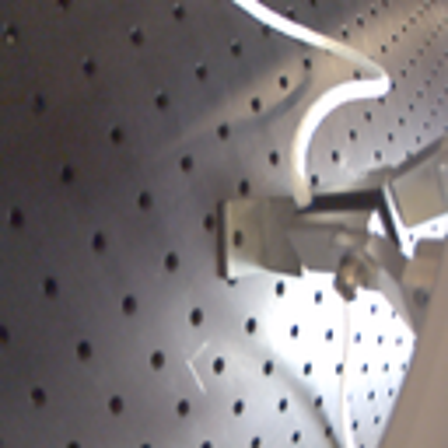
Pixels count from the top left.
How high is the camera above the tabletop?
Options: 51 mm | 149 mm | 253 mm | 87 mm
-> 149 mm
